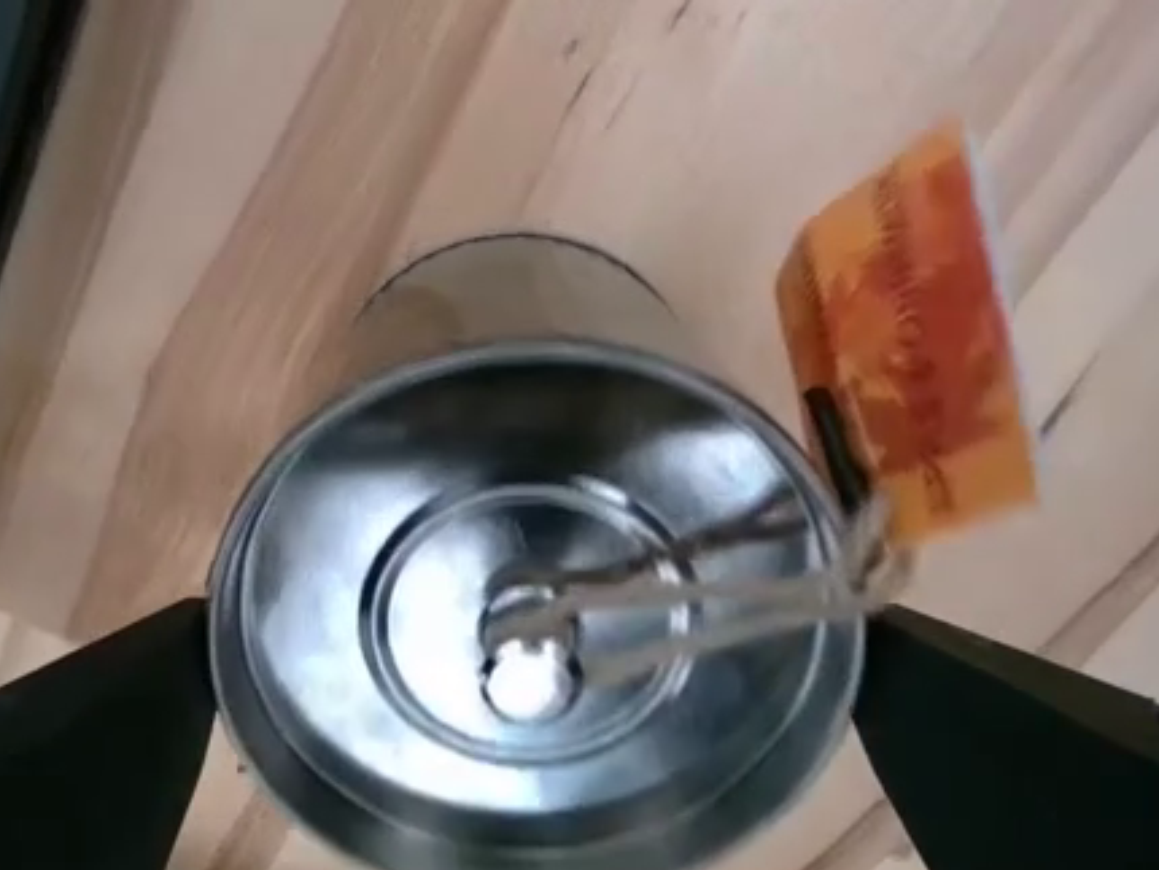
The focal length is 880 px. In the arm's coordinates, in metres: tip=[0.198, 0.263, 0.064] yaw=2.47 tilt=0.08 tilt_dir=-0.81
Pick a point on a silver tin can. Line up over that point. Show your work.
Silver tin can: at (532, 672)
Spot straight below the gripper: (540, 645)
Offset right in the image ≈ -0.001 m
Offset up in the image ≈ 0.009 m (measured in the arm's xy plane; from this camera angle, the point appears below the landing spot)
Image right, in the arm's axes = (cos(yaw), sin(yaw)) = (cos(2.47), sin(2.47)) = (-0.783, 0.622)
Image up, in the arm's axes = (-sin(yaw), cos(yaw)) = (-0.622, -0.783)
Move = offset right × image right + offset up × image up = -0.001 × (-0.783, 0.622) + 0.009 × (-0.622, -0.783) = (-0.005, -0.008) m
New position = tip + move = (0.198, 0.263) + (-0.005, -0.008) = (0.193, 0.255) m
Distance to move = √((-0.005)² + (-0.008)²) = 0.009 m
Lined up to begin with (within 0.02 m)? 0.009 < 0.02, so yes
